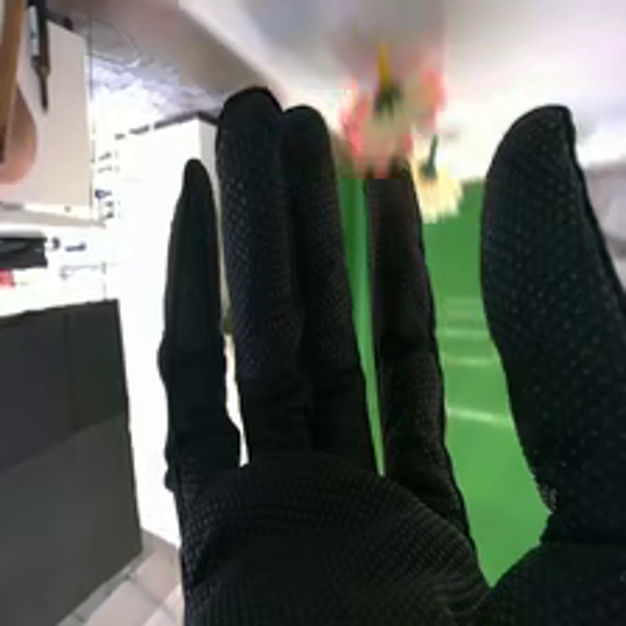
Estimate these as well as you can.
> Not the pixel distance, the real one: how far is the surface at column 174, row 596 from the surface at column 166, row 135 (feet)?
7.5
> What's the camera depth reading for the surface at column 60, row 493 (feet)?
2.0
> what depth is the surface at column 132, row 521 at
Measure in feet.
2.4
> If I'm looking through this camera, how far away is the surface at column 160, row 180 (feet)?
8.9
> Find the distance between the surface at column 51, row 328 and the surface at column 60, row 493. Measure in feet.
0.6
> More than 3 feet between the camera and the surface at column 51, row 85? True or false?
true
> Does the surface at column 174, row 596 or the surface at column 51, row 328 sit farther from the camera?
surface at column 174, row 596
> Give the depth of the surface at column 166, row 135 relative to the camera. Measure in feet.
8.9
